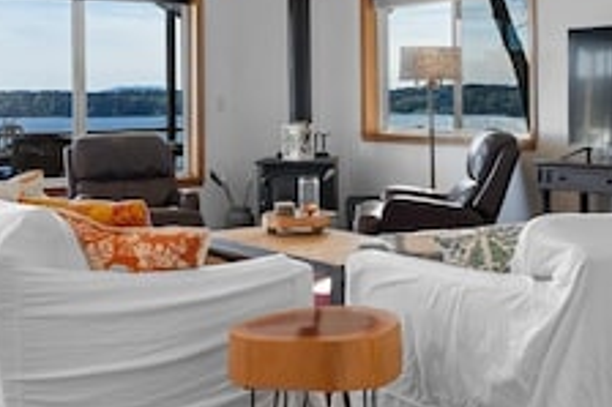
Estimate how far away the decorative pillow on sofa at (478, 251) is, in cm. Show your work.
Edges: (433, 237), (521, 234)
True size ≈ 26.3 cm
Size in the image = √((521 - 433)² + (237 - 234)²) = 88 px
Focal length ≈ 1020 px
Distance from the camera = focal length · true size / size in the image = 1020 · 26.3 / 88 = 304.8 cm
